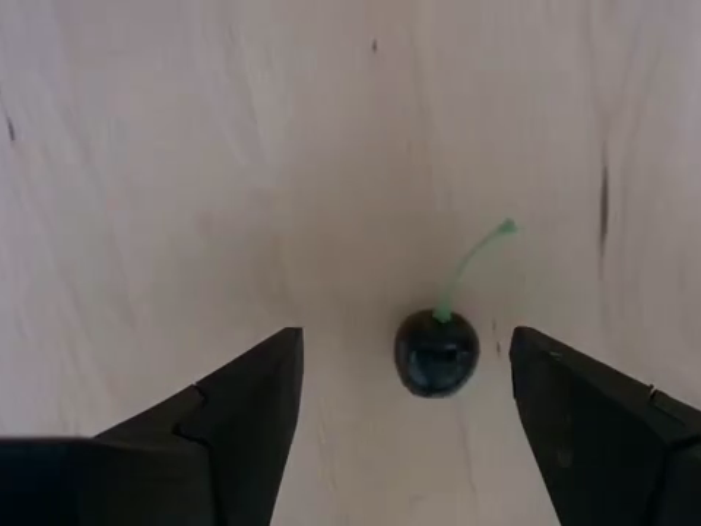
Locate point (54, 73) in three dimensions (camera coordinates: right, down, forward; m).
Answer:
(-0.080, -0.051, 0.130)

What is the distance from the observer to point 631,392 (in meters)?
0.071

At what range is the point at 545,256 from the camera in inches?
5.55

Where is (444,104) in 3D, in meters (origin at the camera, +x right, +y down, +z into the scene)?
(0.027, -0.045, 0.133)

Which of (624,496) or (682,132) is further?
(682,132)

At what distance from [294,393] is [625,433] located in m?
0.059

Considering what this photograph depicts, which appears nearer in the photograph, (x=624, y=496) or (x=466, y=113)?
(x=624, y=496)

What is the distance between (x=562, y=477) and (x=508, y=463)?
78 millimetres

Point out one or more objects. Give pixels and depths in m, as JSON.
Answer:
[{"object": "tiny dark berry", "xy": [435, 352], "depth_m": 0.125}]

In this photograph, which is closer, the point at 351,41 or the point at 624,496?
the point at 624,496

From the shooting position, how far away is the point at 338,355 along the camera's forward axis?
14.5 cm

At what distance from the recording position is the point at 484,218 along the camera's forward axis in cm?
13.9

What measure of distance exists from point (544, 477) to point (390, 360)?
64 millimetres

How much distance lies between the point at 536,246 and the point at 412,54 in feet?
0.217

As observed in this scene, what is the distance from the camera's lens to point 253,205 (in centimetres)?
13.7

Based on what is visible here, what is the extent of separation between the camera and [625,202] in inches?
5.46

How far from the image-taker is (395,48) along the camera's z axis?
0.130m

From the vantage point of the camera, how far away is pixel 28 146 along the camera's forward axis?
13.3 centimetres
